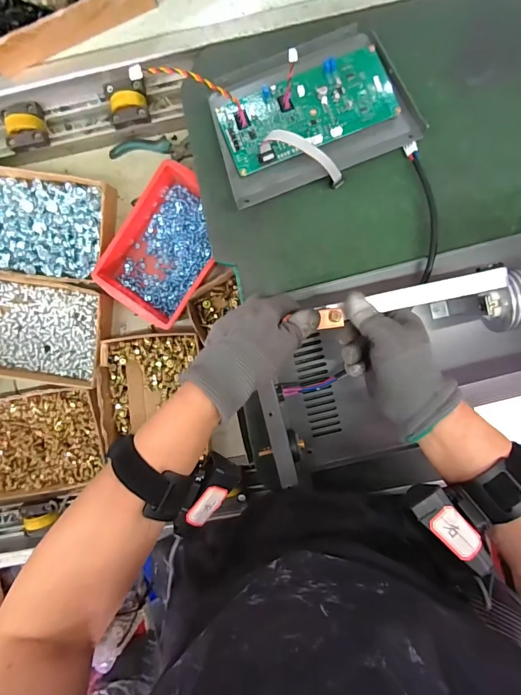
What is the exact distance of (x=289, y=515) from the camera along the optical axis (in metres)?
0.39

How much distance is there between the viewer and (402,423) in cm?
31.3

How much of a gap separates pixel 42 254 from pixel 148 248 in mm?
152

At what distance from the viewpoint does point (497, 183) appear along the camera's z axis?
463 mm

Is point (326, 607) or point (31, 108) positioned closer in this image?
point (326, 607)

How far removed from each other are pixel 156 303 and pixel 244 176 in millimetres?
235

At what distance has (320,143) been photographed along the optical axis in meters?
0.43

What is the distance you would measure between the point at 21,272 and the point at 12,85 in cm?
24.2

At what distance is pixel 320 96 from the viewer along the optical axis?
42.7cm

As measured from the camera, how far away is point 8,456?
59.1cm

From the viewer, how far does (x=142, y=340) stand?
556 millimetres

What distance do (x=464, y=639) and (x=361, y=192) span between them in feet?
1.46

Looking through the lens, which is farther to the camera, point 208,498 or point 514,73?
point 514,73

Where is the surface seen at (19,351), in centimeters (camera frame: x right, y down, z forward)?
(-38.3, 0.7, 58.6)

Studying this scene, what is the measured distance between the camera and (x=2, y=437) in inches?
23.12

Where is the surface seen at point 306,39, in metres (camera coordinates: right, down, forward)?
(0.056, -0.375, 0.450)

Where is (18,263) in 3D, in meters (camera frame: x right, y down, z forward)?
(-0.361, -0.124, 0.551)

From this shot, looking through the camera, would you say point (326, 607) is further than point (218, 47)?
No

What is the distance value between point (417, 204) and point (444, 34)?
0.664 feet

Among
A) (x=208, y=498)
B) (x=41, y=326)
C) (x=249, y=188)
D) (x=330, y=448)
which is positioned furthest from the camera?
(x=41, y=326)

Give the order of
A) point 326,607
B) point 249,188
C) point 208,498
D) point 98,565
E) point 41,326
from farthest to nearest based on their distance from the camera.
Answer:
point 41,326, point 249,188, point 208,498, point 98,565, point 326,607

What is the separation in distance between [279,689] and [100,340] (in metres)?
0.48

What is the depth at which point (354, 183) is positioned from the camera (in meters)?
0.46
